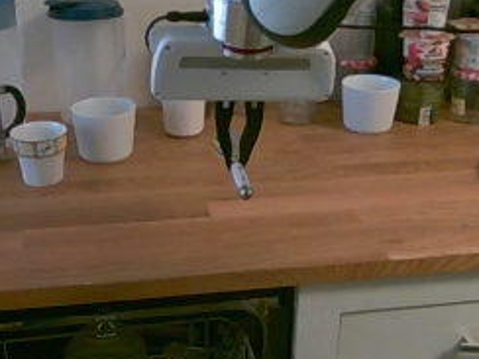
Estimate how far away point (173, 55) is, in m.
0.841
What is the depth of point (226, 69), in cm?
85.5
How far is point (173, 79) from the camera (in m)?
0.859
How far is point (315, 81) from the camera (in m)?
0.868
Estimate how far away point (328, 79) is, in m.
0.864
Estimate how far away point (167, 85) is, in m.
0.863
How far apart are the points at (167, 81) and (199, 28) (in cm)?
6.7
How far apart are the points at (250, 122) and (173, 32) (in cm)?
14.1
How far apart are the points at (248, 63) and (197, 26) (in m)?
0.069
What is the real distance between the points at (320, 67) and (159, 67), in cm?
17.5
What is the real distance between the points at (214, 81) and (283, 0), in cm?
21.6
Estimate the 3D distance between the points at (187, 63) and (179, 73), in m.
0.014
